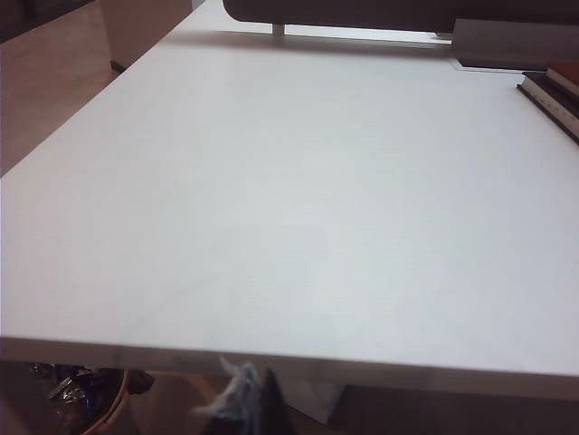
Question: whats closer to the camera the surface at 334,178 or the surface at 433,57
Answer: The surface at 334,178.

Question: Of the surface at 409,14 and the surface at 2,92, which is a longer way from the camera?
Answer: The surface at 2,92.

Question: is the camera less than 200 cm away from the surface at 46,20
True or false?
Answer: False.

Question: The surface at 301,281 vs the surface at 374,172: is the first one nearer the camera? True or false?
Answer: True.

